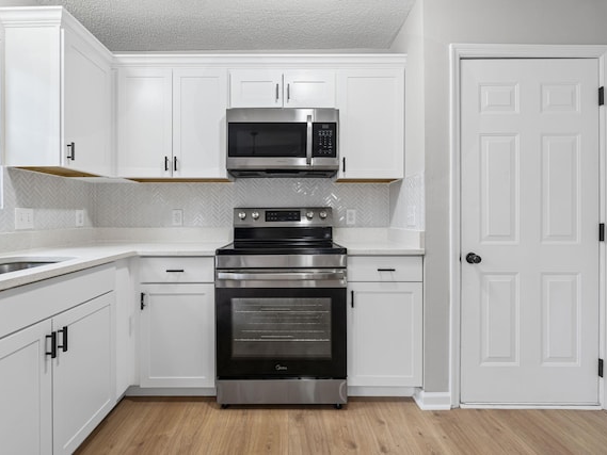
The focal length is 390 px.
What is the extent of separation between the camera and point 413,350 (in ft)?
7.63

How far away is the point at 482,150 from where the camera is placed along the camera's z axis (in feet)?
7.55

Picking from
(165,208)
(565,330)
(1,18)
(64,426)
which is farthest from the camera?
(165,208)

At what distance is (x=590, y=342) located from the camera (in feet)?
7.64

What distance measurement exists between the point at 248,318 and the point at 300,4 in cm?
196

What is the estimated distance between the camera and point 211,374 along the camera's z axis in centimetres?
230

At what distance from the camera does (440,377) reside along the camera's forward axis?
2.30m

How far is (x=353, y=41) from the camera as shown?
295cm

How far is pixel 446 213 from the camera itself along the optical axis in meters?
2.29

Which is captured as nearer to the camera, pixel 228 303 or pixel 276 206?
pixel 228 303

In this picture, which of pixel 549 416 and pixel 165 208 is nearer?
pixel 549 416

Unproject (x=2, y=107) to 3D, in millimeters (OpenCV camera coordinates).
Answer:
(-1603, -642, 2001)

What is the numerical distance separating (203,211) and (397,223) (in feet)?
4.77

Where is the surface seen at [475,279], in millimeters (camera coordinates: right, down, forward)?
(1002, 306, 2308)

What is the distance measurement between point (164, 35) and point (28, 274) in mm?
2155

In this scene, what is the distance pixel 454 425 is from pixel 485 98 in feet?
6.05

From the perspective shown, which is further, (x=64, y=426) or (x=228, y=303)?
(x=228, y=303)

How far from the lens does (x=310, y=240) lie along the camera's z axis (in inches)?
113

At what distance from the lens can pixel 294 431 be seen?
204 centimetres

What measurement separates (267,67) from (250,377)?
1.98 metres

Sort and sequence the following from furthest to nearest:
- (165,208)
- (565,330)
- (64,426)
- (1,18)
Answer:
(165,208), (565,330), (1,18), (64,426)

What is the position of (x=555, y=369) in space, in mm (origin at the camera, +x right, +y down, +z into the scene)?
(1468, 829, 2325)

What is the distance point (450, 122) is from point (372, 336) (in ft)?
4.38
